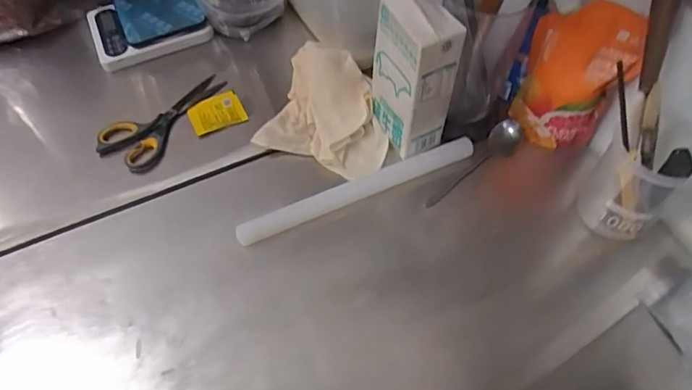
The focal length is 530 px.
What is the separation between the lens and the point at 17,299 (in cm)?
60.5

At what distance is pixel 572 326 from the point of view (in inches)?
29.44

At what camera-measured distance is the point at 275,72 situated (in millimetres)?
858

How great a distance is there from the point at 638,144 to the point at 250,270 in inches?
17.72

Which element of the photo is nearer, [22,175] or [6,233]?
[6,233]

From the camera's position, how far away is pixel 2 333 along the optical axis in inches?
23.12

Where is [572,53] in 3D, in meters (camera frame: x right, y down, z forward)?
(0.265, -0.165, 0.613)

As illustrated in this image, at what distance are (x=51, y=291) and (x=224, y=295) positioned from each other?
0.657ft

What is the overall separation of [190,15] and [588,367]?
0.879m

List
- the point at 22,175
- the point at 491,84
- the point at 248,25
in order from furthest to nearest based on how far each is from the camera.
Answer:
the point at 22,175, the point at 248,25, the point at 491,84

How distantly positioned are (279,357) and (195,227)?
7.89 inches

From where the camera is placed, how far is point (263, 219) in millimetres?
633

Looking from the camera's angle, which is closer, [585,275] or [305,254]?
[305,254]

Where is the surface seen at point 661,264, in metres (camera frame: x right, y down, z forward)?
(0.399, 0.087, 0.665)

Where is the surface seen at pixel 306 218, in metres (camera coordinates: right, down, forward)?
(-0.049, 0.029, 0.650)

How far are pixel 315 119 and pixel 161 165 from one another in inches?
8.50

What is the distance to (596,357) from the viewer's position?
35.11 inches

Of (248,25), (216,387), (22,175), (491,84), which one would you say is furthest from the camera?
(22,175)

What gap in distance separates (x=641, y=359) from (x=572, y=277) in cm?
26.3

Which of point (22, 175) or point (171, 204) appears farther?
point (22, 175)

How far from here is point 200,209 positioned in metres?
0.672

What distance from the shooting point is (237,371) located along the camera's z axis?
55.1cm

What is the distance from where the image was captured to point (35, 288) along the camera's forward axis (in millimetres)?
611
